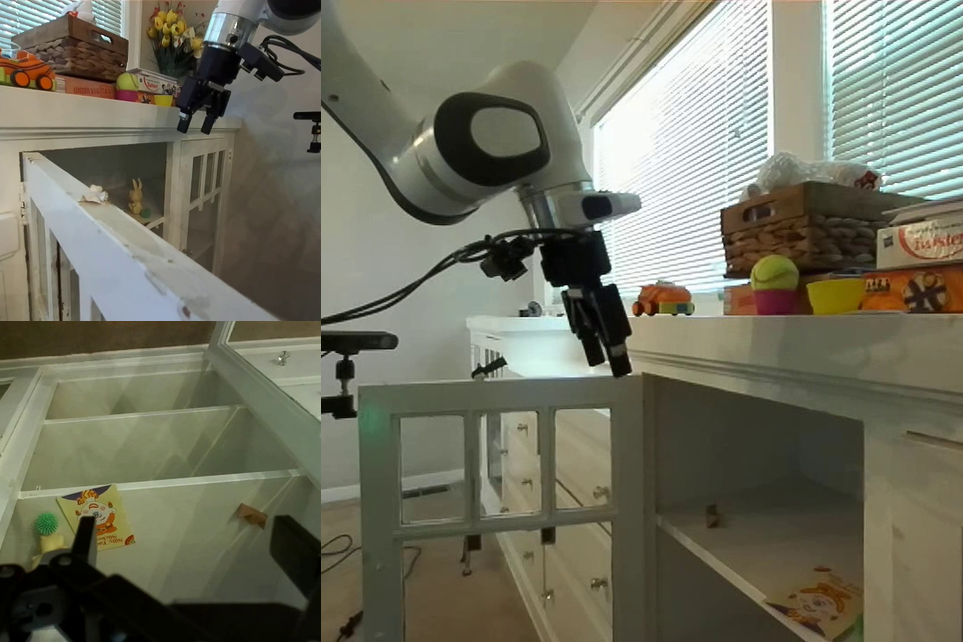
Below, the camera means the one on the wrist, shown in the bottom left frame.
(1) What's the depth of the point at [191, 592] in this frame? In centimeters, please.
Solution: roughly 74 cm
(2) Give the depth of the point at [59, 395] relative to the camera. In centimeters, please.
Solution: roughly 102 cm
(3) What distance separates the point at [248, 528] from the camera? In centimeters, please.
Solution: roughly 63 cm
